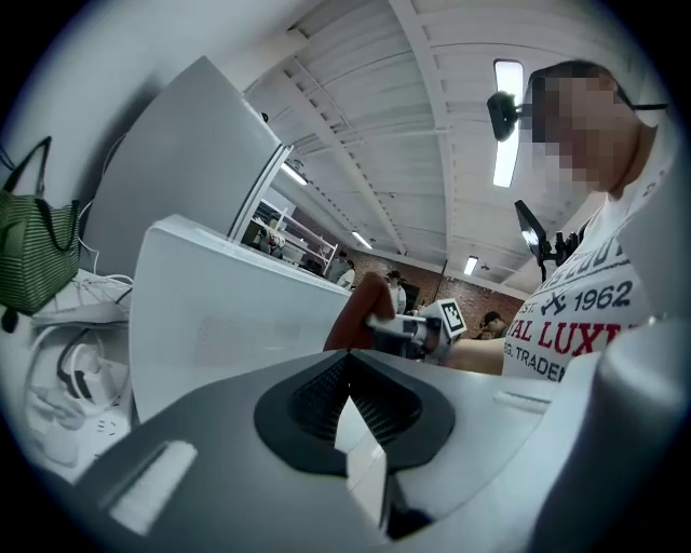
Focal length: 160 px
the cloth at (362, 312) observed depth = 22.1 centimetres
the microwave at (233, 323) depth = 16.0 centimetres
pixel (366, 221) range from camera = 455.6 centimetres
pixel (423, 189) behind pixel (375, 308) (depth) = 217.1 centimetres
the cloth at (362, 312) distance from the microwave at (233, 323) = 16.2 centimetres
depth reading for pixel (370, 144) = 195.3 centimetres
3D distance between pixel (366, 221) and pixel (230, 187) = 433.7 centimetres
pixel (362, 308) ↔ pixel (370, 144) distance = 259.4 centimetres
